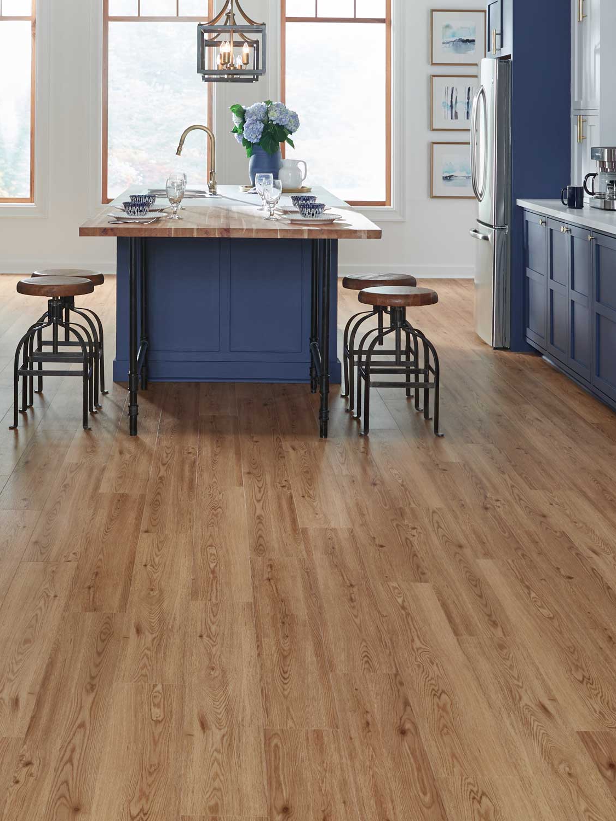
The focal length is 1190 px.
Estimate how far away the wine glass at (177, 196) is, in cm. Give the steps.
Edges: (179, 172), (171, 218)
Real span ≈ 21.8 cm
Span in the image = sqrt((179 - 171)^2 + (218 - 172)^2) = 47 px
Distance from the camera = focal length * real span / span in the image = 1190 * 21.8 / 47 = 552.0 cm
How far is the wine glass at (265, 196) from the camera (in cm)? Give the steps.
Edges: (263, 173), (265, 210)
Real span ≈ 17.3 cm
Span in the image = sqrt((265 - 263)^2 + (210 - 173)^2) = 37 px
Distance from the camera = focal length * real span / span in the image = 1190 * 17.3 / 37 = 556.4 cm
